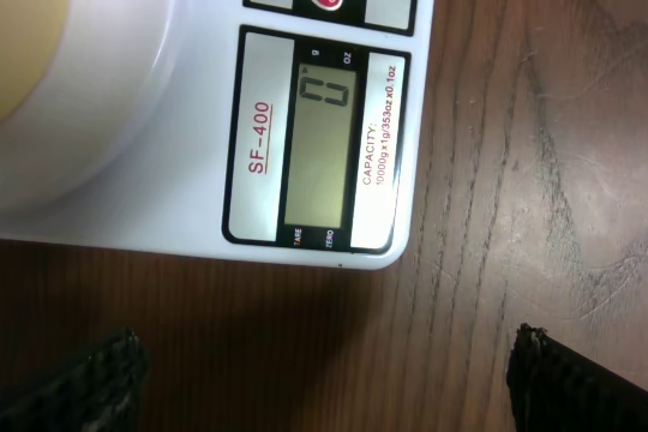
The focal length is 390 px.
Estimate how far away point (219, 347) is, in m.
0.148
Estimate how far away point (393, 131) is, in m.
0.131
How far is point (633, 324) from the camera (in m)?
0.156
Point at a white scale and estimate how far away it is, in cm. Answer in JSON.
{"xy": [263, 138], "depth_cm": 12.4}
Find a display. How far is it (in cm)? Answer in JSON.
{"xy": [324, 103], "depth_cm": 12.7}
